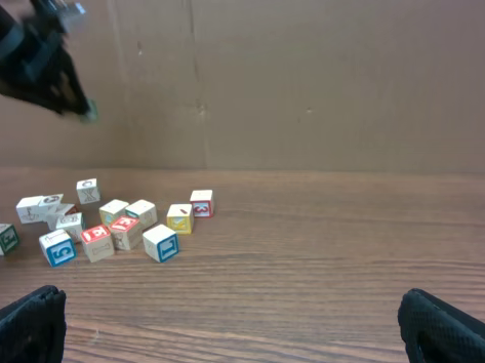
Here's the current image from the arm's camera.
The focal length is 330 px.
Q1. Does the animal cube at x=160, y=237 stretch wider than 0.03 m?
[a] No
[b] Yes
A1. [b]

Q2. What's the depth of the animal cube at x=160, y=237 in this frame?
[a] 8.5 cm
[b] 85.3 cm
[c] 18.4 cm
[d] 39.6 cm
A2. [d]

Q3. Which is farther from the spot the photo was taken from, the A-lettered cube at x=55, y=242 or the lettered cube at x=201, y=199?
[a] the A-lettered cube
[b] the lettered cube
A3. [b]

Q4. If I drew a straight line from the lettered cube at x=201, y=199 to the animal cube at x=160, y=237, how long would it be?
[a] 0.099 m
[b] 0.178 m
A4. [a]

